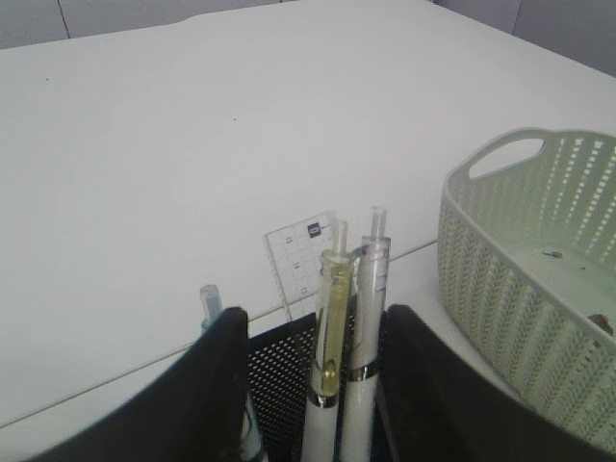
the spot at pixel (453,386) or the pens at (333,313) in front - the spot at pixel (453,386)
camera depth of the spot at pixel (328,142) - 0.481 m
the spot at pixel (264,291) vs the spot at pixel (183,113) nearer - the spot at pixel (264,291)
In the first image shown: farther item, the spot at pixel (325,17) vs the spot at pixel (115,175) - the spot at pixel (325,17)
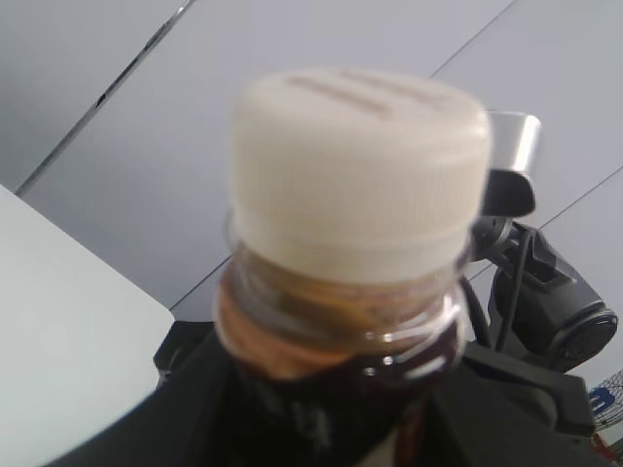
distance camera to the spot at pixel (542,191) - 0.976 m
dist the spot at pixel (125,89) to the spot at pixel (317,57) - 0.316 m
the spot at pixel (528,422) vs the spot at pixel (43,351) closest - the spot at pixel (528,422)
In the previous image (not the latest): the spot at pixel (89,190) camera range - 0.411 m
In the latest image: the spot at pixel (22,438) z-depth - 0.449 m
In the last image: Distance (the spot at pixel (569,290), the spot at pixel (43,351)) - 0.530 m
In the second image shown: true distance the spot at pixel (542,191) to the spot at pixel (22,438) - 0.942 m
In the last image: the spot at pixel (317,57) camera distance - 0.800 m
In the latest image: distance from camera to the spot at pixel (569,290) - 0.381 m
